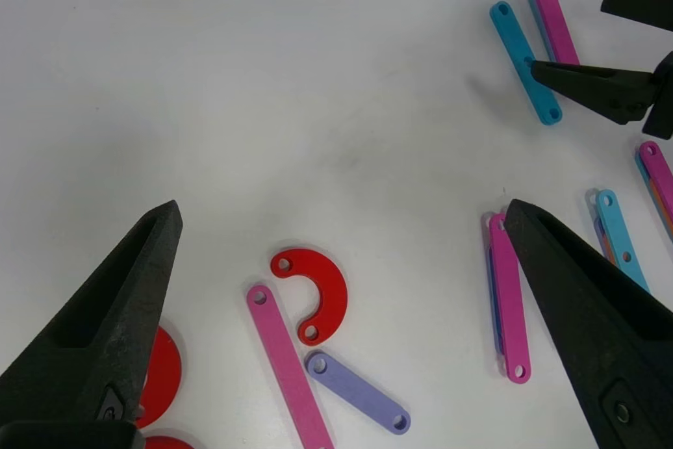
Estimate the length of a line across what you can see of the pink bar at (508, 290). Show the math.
True span ~ 13.0 cm
Edges: (499, 214), (519, 383)
Apparent span = sqrt((519 - 499)**2 + (383 - 214)**2) = 170 px
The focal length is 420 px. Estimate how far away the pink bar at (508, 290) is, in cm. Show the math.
Distance = focal length * true span / apparent span = 420 * 13.0 / 170 = 32.1 cm
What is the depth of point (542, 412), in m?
0.327
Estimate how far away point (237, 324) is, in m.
0.285
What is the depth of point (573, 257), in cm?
10.0
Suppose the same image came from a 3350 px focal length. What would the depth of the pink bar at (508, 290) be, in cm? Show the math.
Distance = focal length * true span / apparent span = 3350 * 13.0 / 170 = 256.2 cm
